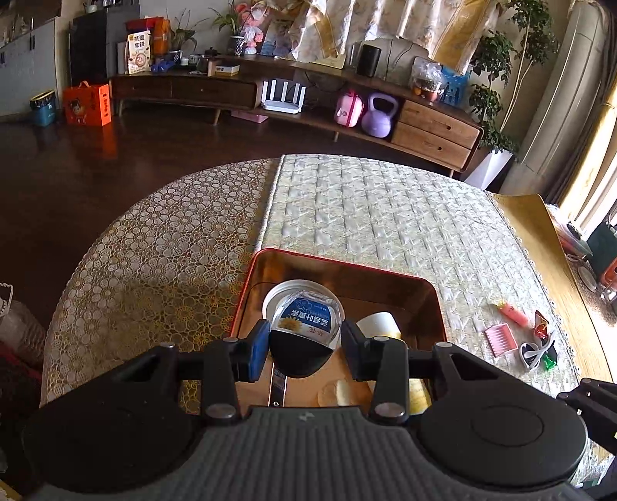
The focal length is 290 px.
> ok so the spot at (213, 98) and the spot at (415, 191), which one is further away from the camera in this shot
the spot at (213, 98)
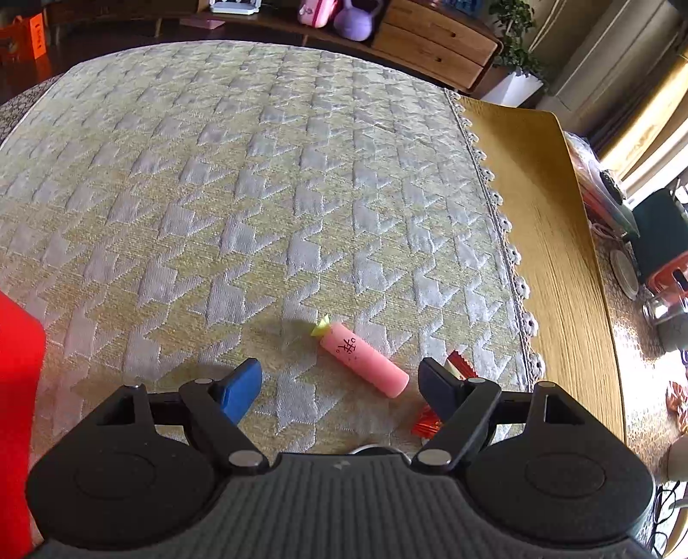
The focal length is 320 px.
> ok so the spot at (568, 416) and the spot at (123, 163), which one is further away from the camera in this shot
the spot at (123, 163)
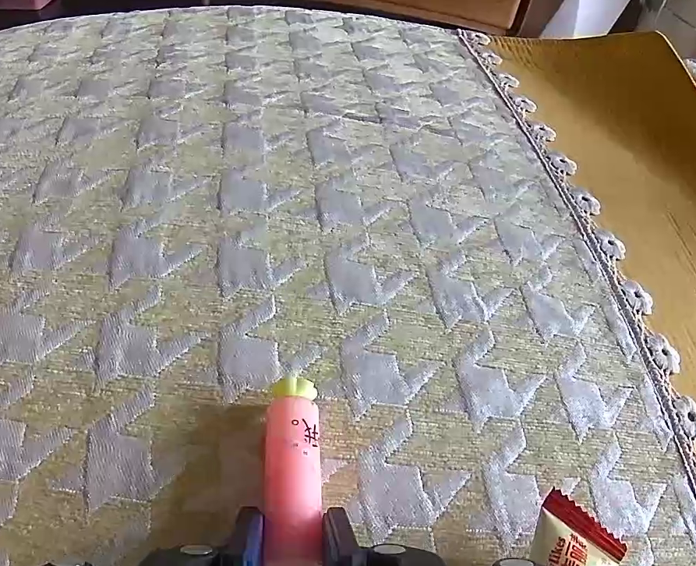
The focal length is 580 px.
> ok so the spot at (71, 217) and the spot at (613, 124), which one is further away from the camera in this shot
the spot at (613, 124)
